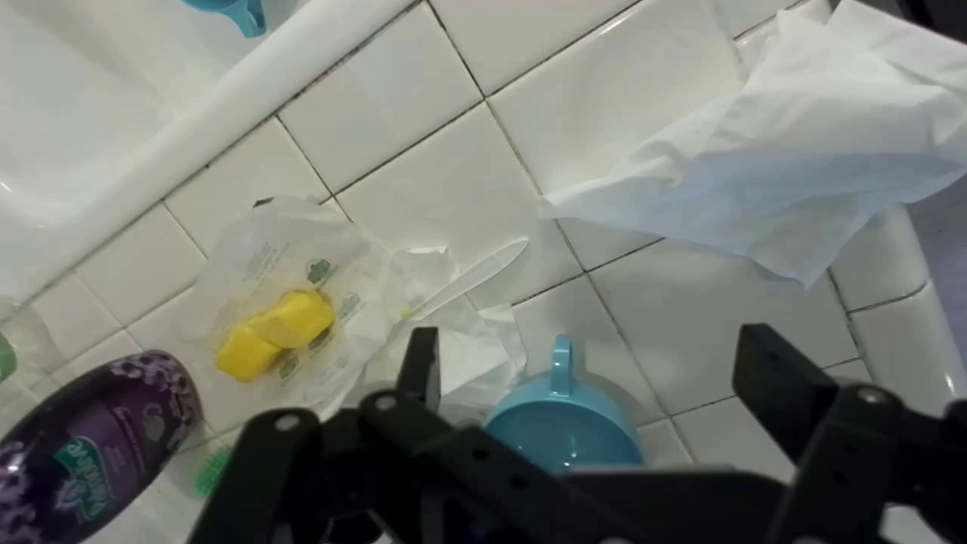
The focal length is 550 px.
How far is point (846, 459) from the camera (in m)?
0.09
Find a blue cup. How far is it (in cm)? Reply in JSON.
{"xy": [555, 420], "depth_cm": 30.9}
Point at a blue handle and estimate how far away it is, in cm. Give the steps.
Pixel: (562, 357)
Endpoints: (560, 395), (563, 334)
Size in pixels = √((563 − 560)² + (395 − 334)²) = 61 px
True size ≈ 3.3 cm
Depth = focal length × true size ÷ size in pixels = 550 × 3.3 ÷ 61 = 29.8 cm
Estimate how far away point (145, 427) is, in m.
0.39
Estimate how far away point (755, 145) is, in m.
0.22
